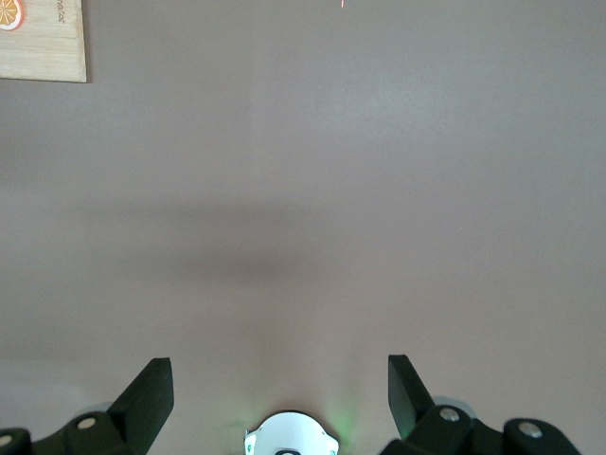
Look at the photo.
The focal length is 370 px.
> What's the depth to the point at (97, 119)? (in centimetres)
62.5 centimetres
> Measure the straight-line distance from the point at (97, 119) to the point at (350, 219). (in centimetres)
47.0 centimetres
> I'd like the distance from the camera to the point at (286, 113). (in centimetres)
60.9 centimetres
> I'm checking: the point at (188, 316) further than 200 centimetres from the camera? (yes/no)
no
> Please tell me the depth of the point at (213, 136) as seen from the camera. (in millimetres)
623 millimetres
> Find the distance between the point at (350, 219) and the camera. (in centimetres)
64.3 centimetres
